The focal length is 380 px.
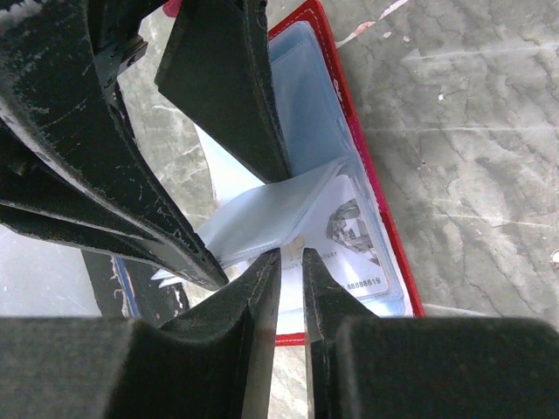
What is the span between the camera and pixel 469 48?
0.139m

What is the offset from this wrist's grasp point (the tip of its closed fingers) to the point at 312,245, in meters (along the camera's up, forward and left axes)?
(0.001, 0.032, -0.012)

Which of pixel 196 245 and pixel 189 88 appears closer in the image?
pixel 196 245

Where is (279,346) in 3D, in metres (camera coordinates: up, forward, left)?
(-0.081, 0.225, -0.001)

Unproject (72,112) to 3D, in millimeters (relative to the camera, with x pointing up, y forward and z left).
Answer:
(20, 82, 43)

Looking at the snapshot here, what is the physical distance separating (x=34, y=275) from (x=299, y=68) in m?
0.409

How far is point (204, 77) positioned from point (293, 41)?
0.047 meters

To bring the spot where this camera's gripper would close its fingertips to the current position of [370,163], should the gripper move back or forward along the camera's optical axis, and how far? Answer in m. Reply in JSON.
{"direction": "forward", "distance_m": 0.020}

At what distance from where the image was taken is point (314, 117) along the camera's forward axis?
0.566 ft

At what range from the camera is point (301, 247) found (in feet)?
0.608

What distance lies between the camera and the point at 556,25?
12.1 cm

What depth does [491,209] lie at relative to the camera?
0.469ft

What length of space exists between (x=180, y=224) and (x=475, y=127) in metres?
0.116

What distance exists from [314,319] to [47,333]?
0.054 meters

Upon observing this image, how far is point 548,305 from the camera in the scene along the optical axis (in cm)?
13.5

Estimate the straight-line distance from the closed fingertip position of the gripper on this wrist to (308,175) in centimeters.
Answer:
3.9

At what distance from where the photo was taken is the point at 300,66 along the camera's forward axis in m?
0.173

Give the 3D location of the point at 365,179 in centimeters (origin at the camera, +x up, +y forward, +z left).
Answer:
(1.3, 16.4, -3.8)

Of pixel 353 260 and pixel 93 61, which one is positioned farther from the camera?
pixel 353 260

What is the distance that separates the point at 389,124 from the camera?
0.163 metres

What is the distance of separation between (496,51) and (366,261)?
0.098 meters

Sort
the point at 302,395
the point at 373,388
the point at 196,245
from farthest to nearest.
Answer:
1. the point at 302,395
2. the point at 196,245
3. the point at 373,388

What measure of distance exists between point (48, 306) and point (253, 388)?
0.435 meters

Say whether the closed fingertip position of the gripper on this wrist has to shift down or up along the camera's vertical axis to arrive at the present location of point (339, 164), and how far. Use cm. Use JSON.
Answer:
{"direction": "up", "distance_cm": 3.7}

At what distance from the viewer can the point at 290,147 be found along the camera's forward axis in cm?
18.0

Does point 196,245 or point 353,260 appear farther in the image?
point 353,260

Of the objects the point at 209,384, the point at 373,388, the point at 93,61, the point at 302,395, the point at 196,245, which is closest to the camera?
the point at 373,388
